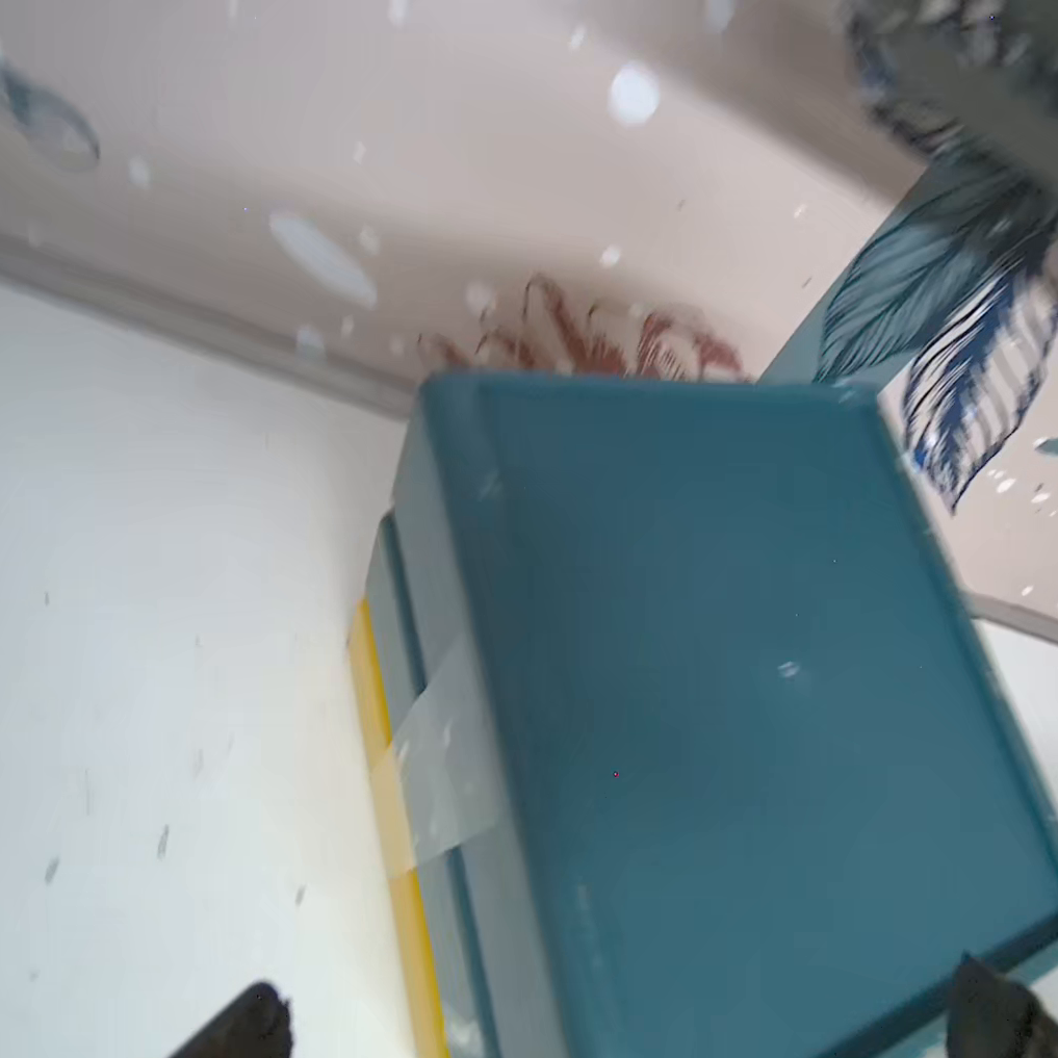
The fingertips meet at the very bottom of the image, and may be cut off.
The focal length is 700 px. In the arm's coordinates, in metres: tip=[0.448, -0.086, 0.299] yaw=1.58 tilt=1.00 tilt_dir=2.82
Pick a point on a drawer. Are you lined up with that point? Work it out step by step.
Drawer: pixel (711, 758)
Spot straight below the gripper: (348, 983)
Offset right in the picture ≈ 0.058 m
Offset up in the picture ≈ 0.053 m
Picture right, in the arm's axes = (cos(yaw), sin(yaw)) = (cos(1.58), sin(1.58)) = (-0.009, 1.000)
Picture up, in the arm's axes = (-sin(yaw), cos(yaw)) = (-1.000, -0.009)
Move = offset right * picture right + offset up * picture up = 0.058 * (-0.009, 1.000) + 0.053 * (-1.000, -0.009) = (-0.054, 0.058) m
New position = tip + move = (0.448, -0.086) + (-0.054, 0.058) = (0.394, -0.028) m
Distance to move = sqrt((-0.054)^2 + 0.058^2) = 0.079 m
Lined up (within 0.02 m)? 0.079 >= 0.02, so no
